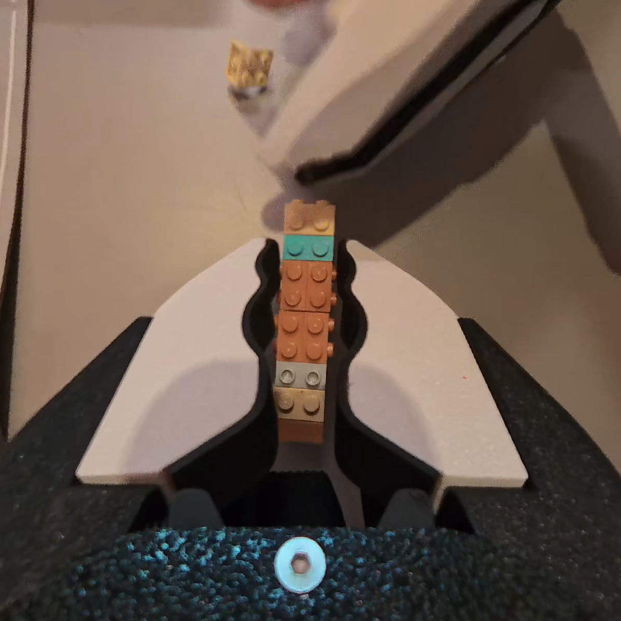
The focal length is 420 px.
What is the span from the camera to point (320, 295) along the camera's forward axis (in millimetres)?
128

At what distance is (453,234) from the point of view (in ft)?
0.610

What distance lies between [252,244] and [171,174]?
8.0 cm

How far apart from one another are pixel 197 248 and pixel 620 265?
0.193 meters

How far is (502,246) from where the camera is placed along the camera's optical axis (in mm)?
188

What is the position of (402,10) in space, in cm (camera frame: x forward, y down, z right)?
(7.2, -5.5, 1.7)

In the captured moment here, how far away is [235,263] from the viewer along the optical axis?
0.365 feet

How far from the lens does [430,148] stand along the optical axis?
7.36 inches

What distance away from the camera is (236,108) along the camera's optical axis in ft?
0.584

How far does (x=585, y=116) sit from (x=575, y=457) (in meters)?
0.196

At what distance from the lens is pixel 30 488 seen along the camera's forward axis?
62 mm

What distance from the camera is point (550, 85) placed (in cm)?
19.5

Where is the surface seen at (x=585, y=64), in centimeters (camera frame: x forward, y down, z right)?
(19.7, -12.1, 13.4)

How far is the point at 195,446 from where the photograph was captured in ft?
0.221

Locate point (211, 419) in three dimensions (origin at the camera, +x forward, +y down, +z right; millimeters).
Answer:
(71, 18, -17)
